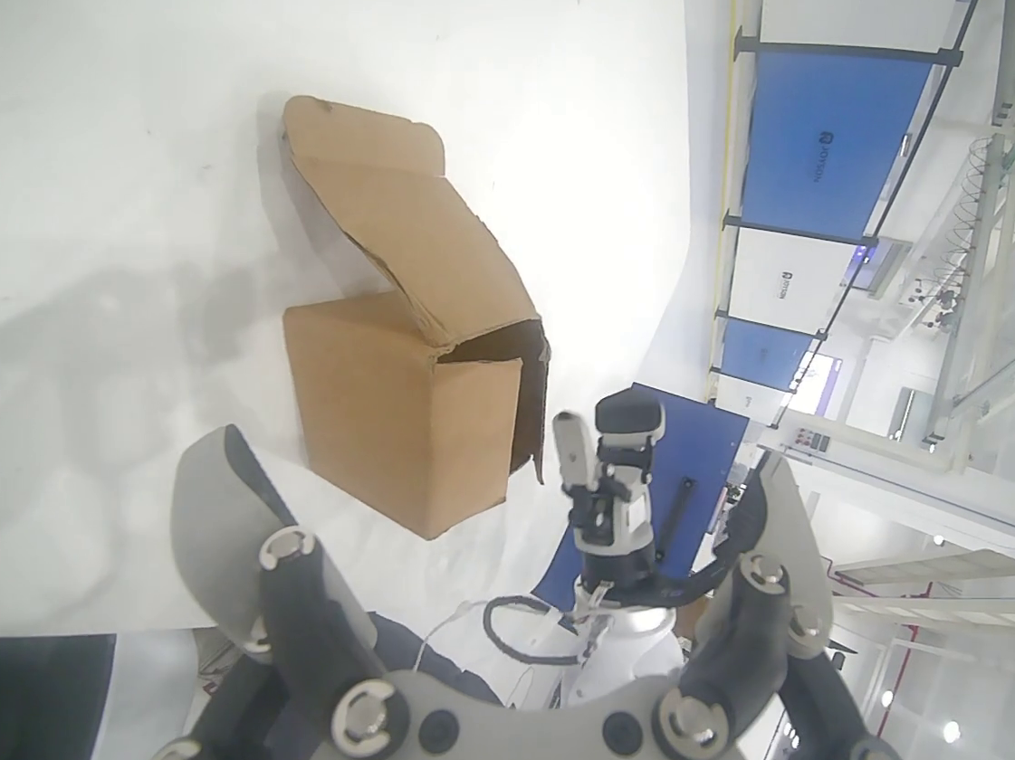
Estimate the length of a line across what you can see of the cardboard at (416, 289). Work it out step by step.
True size ≈ 18.1 cm
Edges: (415, 532), (417, 124)
Apparent size = sqrt((417 - 415)^2 + (532 - 124)^2) = 408 px
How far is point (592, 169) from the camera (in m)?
0.354
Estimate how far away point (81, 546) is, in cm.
14.0
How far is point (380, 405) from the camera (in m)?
0.166
